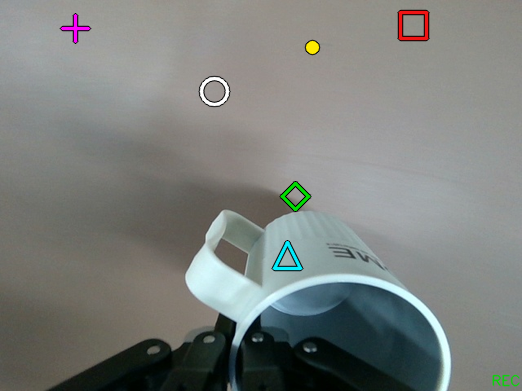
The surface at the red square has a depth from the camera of 25 centimeters.
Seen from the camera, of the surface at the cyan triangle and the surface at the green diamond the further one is the surface at the green diamond.
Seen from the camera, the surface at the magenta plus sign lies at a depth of 25 centimeters.
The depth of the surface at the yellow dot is 25 centimeters.
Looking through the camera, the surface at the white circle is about 25 centimeters away.
